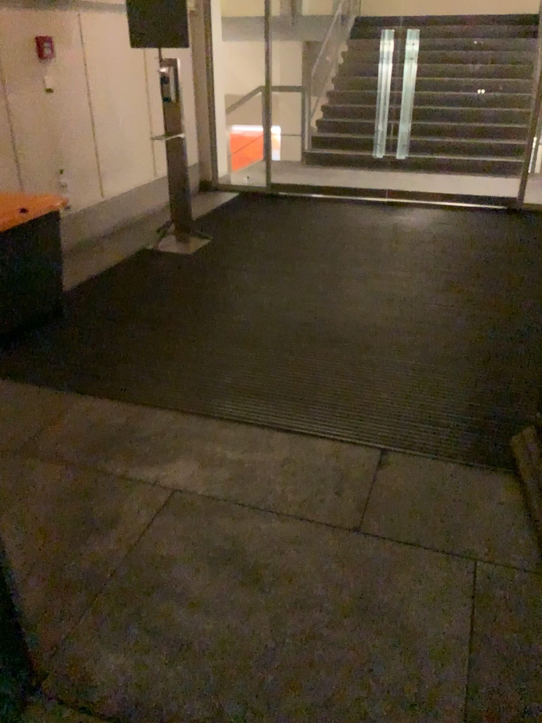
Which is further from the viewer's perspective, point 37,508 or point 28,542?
point 37,508

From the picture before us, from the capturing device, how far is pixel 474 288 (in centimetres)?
397

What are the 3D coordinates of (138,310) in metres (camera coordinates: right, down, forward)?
(-0.80, -0.26, 3.70)

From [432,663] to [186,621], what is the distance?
2.18 feet

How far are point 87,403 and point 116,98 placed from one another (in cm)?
327

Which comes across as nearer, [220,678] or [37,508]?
[220,678]

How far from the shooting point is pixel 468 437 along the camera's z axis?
2.46 meters

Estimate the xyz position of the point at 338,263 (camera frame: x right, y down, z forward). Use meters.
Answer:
(0.51, -0.67, 4.45)

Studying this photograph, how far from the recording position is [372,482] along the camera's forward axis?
2213mm

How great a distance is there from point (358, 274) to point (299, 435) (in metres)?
2.01

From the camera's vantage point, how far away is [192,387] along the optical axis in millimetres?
2852

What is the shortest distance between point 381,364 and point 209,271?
1.72 metres

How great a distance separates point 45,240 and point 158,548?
198cm

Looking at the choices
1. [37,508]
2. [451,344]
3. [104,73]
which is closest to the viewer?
[37,508]

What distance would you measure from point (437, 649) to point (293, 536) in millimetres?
554

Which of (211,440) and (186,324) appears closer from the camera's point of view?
(211,440)

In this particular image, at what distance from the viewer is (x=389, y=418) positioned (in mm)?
2602

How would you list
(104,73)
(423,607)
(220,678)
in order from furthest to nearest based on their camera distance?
1. (104,73)
2. (423,607)
3. (220,678)

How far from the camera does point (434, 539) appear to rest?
1952 millimetres

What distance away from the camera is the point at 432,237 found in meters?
4.98

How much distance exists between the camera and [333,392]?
9.19 feet

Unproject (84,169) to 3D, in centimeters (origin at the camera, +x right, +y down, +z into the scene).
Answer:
(-145, -144, 474)

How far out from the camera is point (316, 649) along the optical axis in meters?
1.60
